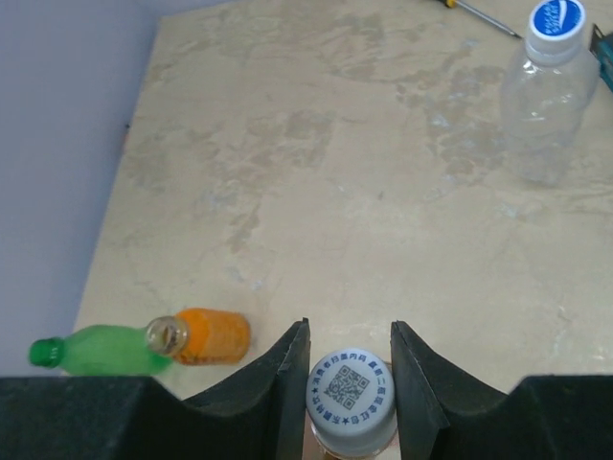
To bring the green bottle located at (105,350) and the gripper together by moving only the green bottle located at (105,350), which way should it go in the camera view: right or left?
right

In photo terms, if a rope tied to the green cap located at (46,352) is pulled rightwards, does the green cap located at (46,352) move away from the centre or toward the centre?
toward the centre

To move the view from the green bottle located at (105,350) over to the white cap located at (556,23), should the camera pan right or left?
right

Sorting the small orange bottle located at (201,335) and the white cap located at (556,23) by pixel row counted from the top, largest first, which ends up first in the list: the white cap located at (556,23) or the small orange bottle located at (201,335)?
the small orange bottle

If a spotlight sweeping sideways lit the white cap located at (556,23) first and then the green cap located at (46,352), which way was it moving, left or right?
left

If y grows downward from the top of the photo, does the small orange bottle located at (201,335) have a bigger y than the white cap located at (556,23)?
yes

